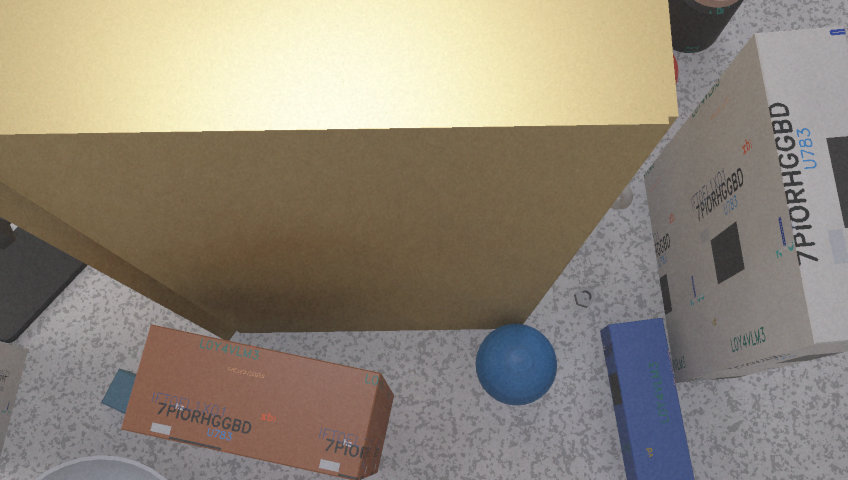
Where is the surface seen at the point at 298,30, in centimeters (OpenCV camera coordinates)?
(-4.2, -7.0, 29.3)

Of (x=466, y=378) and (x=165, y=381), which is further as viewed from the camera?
(x=466, y=378)

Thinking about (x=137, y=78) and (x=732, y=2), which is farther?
(x=732, y=2)

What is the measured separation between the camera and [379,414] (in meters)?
0.60

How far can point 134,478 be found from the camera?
70.4 cm

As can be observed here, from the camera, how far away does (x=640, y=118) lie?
28.4 centimetres

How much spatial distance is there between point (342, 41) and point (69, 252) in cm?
20.4

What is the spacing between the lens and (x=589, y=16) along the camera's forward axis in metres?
0.29

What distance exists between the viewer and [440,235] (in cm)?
42.6

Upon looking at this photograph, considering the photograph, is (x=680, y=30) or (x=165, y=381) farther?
(x=680, y=30)

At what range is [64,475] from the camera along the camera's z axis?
0.69m

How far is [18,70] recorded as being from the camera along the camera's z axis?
0.951ft

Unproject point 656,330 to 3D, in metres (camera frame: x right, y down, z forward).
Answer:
(0.192, 0.075, 0.718)

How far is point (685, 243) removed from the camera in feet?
2.25

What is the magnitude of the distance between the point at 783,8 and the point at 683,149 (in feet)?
0.85

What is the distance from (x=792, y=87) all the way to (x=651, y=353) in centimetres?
27.4

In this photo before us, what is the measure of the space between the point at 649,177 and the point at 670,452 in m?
0.24
